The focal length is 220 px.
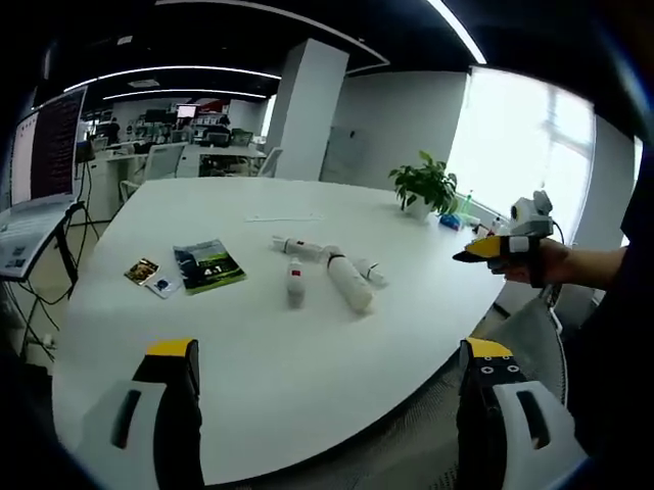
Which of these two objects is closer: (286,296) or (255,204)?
(286,296)

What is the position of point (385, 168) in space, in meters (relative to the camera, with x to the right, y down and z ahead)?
(0.808, -1.141, 3.012)

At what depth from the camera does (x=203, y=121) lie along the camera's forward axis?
3999 millimetres

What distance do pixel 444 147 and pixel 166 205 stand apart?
9.174 ft

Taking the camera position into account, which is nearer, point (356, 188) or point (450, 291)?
point (450, 291)

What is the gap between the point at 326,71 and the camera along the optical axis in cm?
236.7

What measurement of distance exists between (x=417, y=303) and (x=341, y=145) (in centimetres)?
372.7

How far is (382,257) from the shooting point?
0.588 meters

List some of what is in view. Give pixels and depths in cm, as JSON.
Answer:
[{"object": "potted plant", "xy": [424, 189], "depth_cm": 99.5}, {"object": "larger white bottle", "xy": [348, 285], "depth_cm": 38.1}, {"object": "white counter", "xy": [255, 347], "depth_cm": 25.6}, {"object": "small bottle", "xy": [295, 283], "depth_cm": 35.9}, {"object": "slim tube", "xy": [296, 246], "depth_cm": 47.8}, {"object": "booklet", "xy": [207, 266], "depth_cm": 36.9}]

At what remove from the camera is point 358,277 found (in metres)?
0.394

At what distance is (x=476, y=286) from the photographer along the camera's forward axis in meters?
0.562

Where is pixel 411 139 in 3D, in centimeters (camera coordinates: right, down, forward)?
(110.2, -146.7, 258.7)

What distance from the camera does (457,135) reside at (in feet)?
6.790

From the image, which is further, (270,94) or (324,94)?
(270,94)

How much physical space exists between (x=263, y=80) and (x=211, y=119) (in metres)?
1.841

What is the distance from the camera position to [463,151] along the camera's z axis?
6.786ft

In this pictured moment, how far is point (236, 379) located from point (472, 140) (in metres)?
2.863

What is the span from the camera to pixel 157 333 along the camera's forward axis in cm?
21.3
